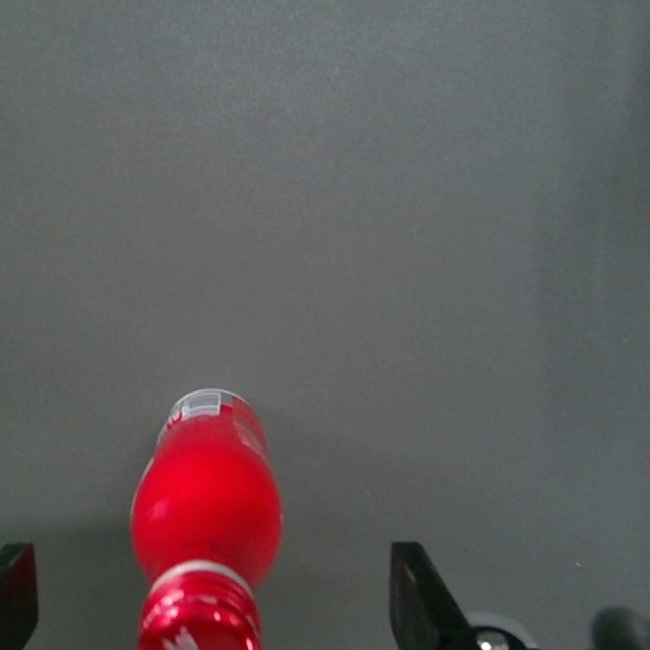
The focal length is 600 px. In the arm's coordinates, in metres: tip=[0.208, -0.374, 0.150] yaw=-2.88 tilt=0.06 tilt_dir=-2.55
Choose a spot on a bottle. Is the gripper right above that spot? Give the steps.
Bottle: at (208, 505)
Spot straight below the gripper: (206, 553)
Offset right in the image ≈ 0.000 m
Offset up in the image ≈ 0.004 m
Image right, in the arm's axes = (cos(yaw), sin(yaw)) = (cos(-2.88), sin(-2.88)) = (-0.966, -0.259)
Image up, in the arm's axes = (-sin(yaw), cos(yaw)) = (0.259, -0.966)
Move = offset right · image right + offset up · image up = 0.000 · (-0.966, -0.259) + 0.004 · (0.259, -0.966) = (0.001, -0.004) m
Target = tip + move = (0.208, -0.374) + (0.001, -0.004) = (0.209, -0.378) m
Length of the move = √(0.001² + (-0.004)²) = 0.004 m
Lined up (within 0.02 m)? 0.004 < 0.02, so yes
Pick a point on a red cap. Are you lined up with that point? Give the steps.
Red cap: at (200, 641)
Spot straight below the gripper: (206, 553)
Offset right in the image ≈ -0.002 m
Offset up in the image ≈ -0.012 m
Image right, in the arm's axes = (cos(yaw), sin(yaw)) = (cos(-2.88), sin(-2.88)) = (-0.966, -0.259)
Image up, in the arm's axes = (-sin(yaw), cos(yaw)) = (0.259, -0.966)
Move = offset right · image right + offset up · image up = -0.002 · (-0.966, -0.259) + (-0.012) · (0.259, -0.966) = (-0.001, 0.012) m
Target = tip + move = (0.208, -0.374) + (-0.001, 0.012) = (0.207, -0.362) m
Length of the move = √((-0.001)² + 0.012²) = 0.012 m
Lined up (within 0.02 m)? 0.012 < 0.02, so yes
